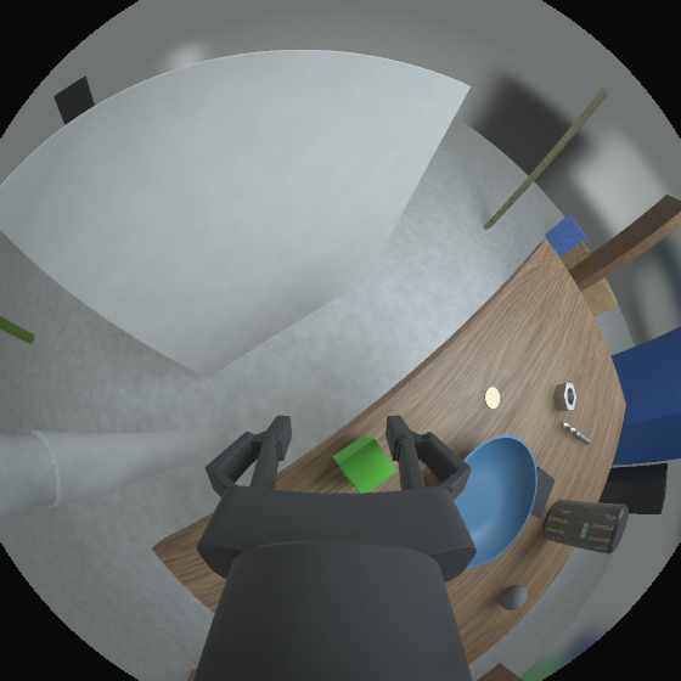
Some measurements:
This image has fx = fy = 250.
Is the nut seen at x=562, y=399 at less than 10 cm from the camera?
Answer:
no
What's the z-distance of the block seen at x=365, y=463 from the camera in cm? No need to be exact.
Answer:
roughly 16 cm
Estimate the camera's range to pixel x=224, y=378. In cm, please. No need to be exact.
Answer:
roughly 90 cm
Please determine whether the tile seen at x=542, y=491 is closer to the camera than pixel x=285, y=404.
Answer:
yes
